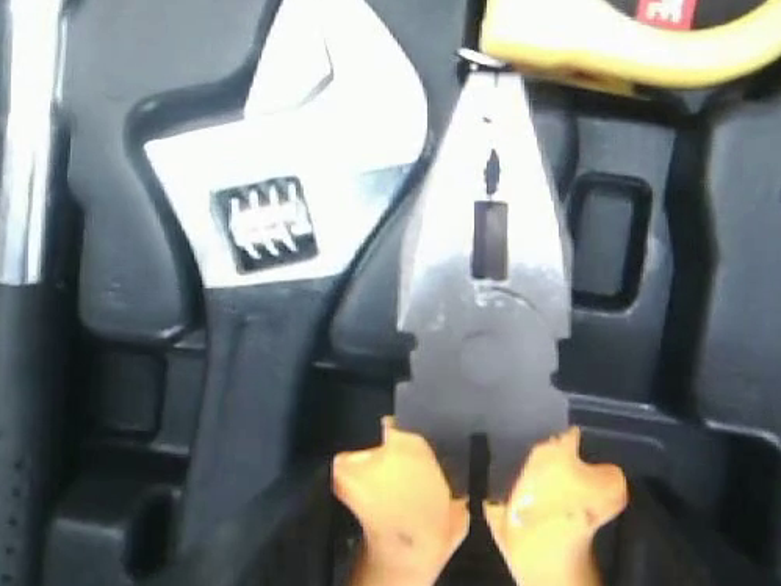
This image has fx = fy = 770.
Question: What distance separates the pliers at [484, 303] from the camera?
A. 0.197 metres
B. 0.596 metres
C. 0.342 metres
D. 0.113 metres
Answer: D

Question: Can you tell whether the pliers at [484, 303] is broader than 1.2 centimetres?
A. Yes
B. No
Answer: A

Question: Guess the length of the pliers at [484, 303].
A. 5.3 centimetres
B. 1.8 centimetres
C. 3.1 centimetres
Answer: A

